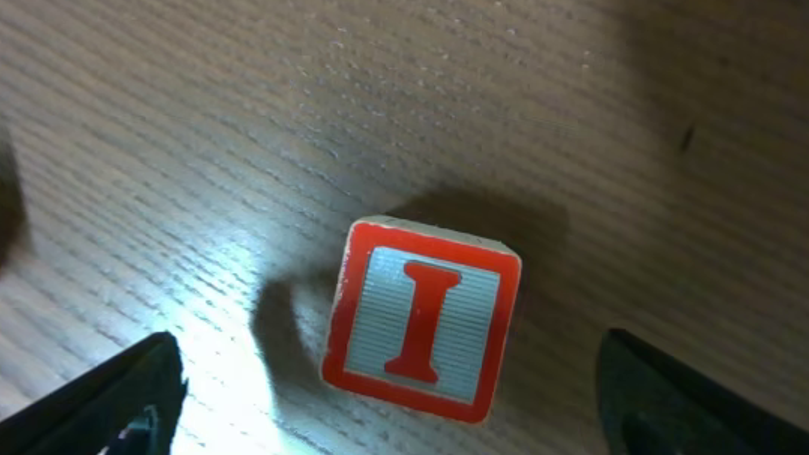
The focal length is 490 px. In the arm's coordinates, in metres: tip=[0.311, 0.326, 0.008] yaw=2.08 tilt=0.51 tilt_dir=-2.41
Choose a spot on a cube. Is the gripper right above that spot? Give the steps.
Cube: at (427, 289)
Going straight down, the gripper lands at: (380, 370)
Offset right in the image: about 0.009 m
Offset up in the image: about 0.017 m
Image right, in the arm's axes = (cos(yaw), sin(yaw)) = (cos(2.08), sin(2.08)) = (-0.487, 0.873)
Image up, in the arm's axes = (-sin(yaw), cos(yaw)) = (-0.873, -0.487)
Move = offset right * image right + offset up * image up = 0.009 * (-0.487, 0.873) + 0.017 * (-0.873, -0.487) = (-0.019, 0.000) m
Goal = tip + move = (0.311, 0.326) + (-0.019, 0.000) = (0.292, 0.326) m
Length of the move = sqrt((-0.019)^2 + 0.000^2) = 0.019 m
Lined up (within 0.02 m)? 0.019 < 0.02, so yes
